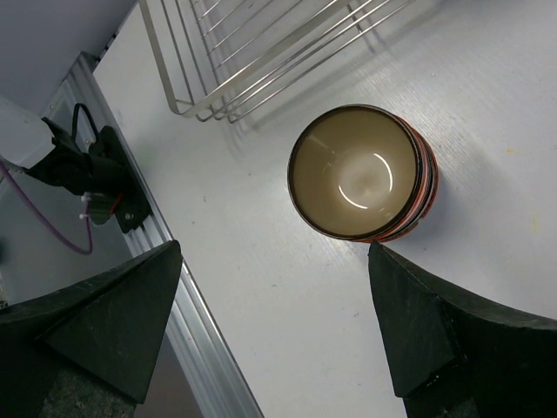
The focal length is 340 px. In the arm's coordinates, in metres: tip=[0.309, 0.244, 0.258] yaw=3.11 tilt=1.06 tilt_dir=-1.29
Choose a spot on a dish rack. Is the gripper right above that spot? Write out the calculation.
Dish rack: at (232, 54)
Where the gripper would land: (397, 246)
Error right in the picture ≈ -0.217 m
Error up in the picture ≈ 0.274 m
Picture right, in the arm's axes = (cos(yaw), sin(yaw)) = (cos(3.11), sin(3.11)) = (-1.000, 0.032)
Picture up, in the arm's axes = (-sin(yaw), cos(yaw)) = (-0.032, -1.000)
Move = error right * picture right + error up * picture up = -0.217 * (-1.000, 0.032) + 0.274 * (-0.032, -1.000) = (0.208, -0.281) m
New position = tip + move = (0.309, 0.244) + (0.208, -0.281) = (0.517, -0.037) m
Distance to move = sqrt(0.208^2 + (-0.281)^2) = 0.350 m
Lined up (within 0.02 m)? 0.350 >= 0.02, so no
